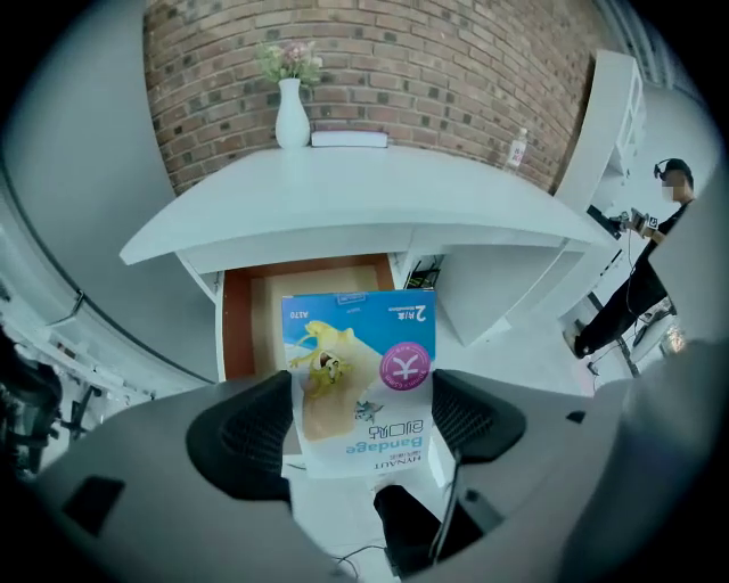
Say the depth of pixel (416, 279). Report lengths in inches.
Around 43.5 in.
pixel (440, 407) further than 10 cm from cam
No.
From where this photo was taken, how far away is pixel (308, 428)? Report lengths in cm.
About 7.8 cm from the camera.
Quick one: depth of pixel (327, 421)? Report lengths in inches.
3.1 in or so.
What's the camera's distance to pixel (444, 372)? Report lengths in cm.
7.5 cm from the camera.
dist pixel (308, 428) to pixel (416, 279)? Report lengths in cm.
Around 110.2 cm.
